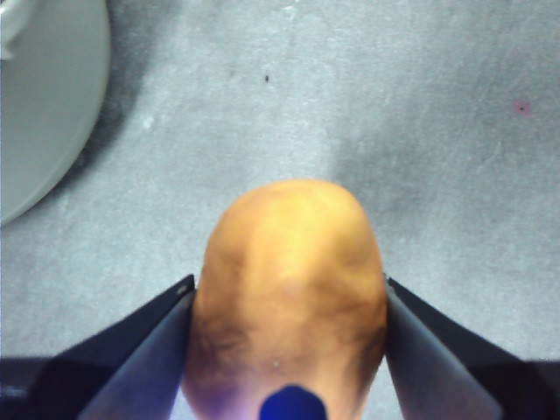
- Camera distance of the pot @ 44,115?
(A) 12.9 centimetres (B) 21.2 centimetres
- (B)
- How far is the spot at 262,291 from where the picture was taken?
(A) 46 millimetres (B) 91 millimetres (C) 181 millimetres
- (B)
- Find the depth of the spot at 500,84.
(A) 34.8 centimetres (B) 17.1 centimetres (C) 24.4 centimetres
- (C)
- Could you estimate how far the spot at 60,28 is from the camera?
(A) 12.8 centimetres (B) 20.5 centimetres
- (B)
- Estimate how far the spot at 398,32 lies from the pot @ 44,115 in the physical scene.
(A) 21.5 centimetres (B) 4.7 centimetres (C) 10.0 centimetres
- (A)
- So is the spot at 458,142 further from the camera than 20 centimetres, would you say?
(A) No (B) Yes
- (B)
